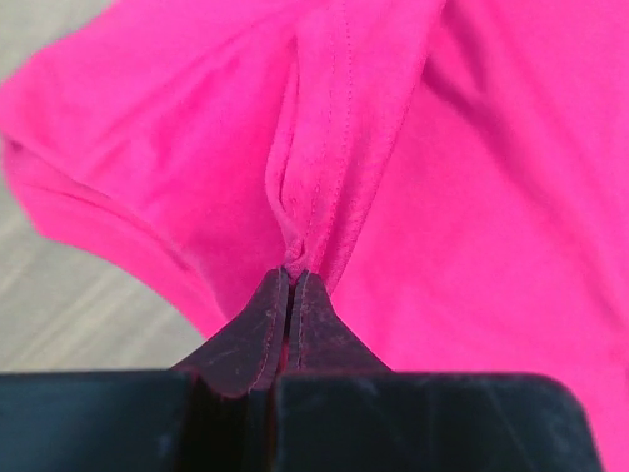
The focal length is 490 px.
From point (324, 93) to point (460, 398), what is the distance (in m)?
0.170

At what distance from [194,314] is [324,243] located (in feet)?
0.449

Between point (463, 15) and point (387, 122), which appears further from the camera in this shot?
point (463, 15)

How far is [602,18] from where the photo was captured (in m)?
0.217

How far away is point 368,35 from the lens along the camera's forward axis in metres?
0.193

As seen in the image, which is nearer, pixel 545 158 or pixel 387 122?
pixel 387 122

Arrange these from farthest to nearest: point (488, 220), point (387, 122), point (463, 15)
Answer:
point (488, 220), point (463, 15), point (387, 122)

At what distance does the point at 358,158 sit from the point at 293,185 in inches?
1.00

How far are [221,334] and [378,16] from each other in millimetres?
153

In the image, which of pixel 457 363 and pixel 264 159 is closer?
pixel 264 159

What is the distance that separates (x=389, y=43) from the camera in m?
0.191

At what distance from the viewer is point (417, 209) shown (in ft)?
0.799

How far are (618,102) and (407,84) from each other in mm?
114

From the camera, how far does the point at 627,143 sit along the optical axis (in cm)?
23.1

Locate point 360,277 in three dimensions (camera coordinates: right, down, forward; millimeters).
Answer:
(24, 21, 256)

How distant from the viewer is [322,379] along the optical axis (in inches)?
1.33

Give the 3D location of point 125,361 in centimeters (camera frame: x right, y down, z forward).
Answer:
(-11.0, 7.2, 28.4)

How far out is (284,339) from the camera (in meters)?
0.093

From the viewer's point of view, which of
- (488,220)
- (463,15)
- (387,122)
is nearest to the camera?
(387,122)

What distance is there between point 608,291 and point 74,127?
0.282m

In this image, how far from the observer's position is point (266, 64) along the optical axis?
0.224 m

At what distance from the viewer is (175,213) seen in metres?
0.244

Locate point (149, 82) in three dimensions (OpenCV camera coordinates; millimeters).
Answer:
(-78, -73, 230)
